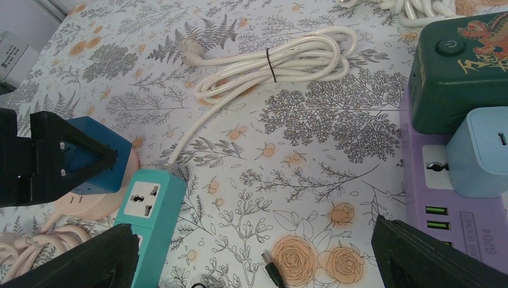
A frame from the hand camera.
Question: If this photo were printed on clear film and viewed from the back, would the teal strip seen at (150, 219) be on the right or left of the purple strip seen at (440, 192)?
Answer: right

Question: Is it wrong to say that the purple strip seen at (440, 192) sits right of the teal strip seen at (150, 219) from the camera's point of view?
Answer: no

